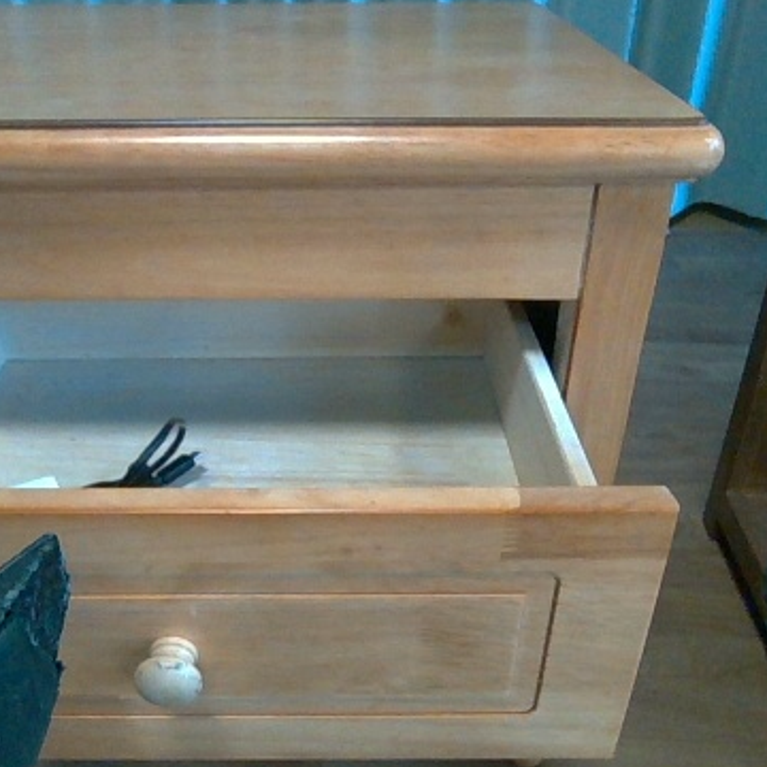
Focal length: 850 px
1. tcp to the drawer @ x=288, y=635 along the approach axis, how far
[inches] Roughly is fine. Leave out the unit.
6
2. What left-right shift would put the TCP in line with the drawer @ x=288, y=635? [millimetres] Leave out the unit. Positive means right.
-25
